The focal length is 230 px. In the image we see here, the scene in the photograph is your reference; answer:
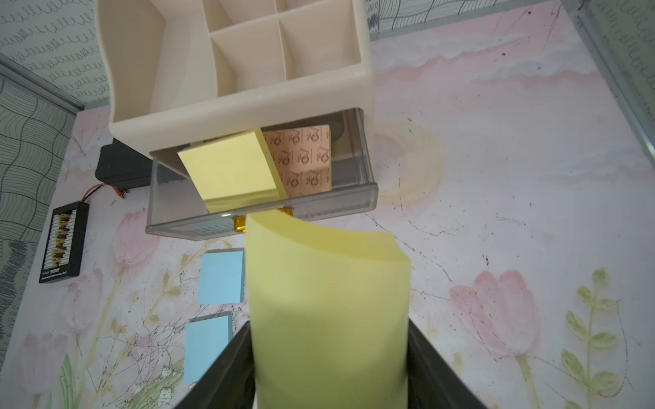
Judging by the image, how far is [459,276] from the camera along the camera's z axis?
33.0cm

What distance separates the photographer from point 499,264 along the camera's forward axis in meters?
0.326

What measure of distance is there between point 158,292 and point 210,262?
11.2 cm

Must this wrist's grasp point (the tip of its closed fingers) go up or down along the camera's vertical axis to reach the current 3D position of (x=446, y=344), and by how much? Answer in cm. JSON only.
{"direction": "down", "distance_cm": 13.1}

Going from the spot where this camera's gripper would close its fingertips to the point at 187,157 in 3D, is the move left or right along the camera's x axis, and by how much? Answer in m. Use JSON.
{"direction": "left", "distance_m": 0.118}

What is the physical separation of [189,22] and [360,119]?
8.28 inches

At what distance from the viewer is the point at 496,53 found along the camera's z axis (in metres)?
0.422

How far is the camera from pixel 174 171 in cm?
21.3

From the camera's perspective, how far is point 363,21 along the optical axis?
154 millimetres

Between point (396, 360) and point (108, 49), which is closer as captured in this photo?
point (396, 360)

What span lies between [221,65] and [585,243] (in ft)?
1.597

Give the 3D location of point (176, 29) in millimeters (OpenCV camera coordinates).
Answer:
(-149, -161, 232)

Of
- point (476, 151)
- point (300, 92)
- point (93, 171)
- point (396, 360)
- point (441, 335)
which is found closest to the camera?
point (396, 360)

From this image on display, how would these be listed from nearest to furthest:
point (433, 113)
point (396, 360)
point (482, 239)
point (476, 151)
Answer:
point (396, 360)
point (482, 239)
point (476, 151)
point (433, 113)

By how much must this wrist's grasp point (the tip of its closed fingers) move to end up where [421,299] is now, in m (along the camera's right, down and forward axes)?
(0.140, 0.083, 0.235)

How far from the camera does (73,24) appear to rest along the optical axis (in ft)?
1.458

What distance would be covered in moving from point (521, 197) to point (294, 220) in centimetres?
40.2

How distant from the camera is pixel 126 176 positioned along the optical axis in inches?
16.76

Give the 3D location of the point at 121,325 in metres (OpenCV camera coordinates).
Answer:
(-0.354, 0.204, 0.401)

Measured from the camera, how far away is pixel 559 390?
0.277 meters

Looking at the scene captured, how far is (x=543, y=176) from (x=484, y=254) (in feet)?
0.485

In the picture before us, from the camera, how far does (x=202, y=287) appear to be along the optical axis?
1.262ft

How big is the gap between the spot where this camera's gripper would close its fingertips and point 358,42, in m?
0.161

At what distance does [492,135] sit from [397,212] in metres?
0.200

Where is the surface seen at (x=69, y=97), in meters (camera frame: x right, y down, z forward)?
(-0.658, -0.247, 0.592)

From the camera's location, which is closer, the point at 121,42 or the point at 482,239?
the point at 121,42

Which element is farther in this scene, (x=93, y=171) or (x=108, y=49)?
(x=93, y=171)
